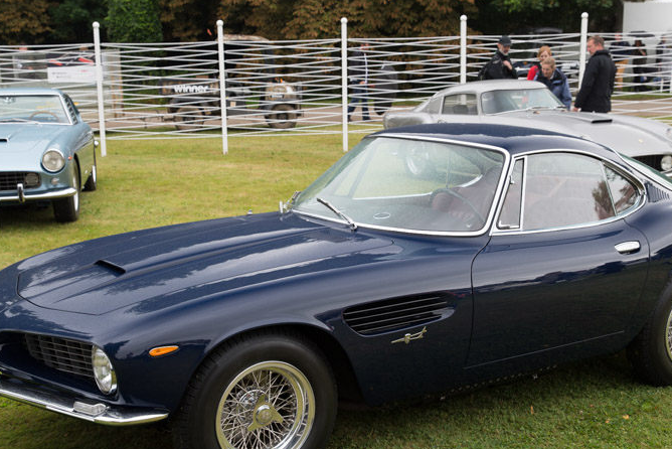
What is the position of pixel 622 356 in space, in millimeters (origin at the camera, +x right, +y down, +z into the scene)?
(1751, 811, 5416)

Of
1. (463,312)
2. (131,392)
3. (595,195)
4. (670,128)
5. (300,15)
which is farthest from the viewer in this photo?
(300,15)

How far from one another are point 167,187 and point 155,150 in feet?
17.0

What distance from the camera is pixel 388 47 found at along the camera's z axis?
31422 millimetres

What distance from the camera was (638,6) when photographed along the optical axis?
34579 mm

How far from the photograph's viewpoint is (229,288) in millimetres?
3672

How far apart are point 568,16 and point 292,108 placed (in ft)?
61.7

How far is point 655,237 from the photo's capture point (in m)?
4.70

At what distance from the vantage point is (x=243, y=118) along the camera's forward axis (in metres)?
21.3

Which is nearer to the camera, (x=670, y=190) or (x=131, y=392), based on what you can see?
(x=131, y=392)

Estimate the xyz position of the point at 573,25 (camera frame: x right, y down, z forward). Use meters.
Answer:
(9.45, -7.89, 35.65)

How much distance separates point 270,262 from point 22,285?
122 cm

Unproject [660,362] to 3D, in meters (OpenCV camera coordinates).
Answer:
(1.75, 0.75, 4.79)

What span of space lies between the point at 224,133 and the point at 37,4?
23.7 metres

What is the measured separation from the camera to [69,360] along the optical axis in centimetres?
362

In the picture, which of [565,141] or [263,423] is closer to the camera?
[263,423]

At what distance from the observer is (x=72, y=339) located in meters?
3.48

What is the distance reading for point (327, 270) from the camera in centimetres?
387

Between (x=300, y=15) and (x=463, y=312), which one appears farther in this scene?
(x=300, y=15)

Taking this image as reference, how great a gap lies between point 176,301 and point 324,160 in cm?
1159

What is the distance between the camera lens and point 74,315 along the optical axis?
3616 millimetres

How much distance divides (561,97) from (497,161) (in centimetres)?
1002

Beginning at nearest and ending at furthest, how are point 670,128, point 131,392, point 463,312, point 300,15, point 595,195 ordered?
point 131,392 < point 463,312 < point 595,195 < point 670,128 < point 300,15
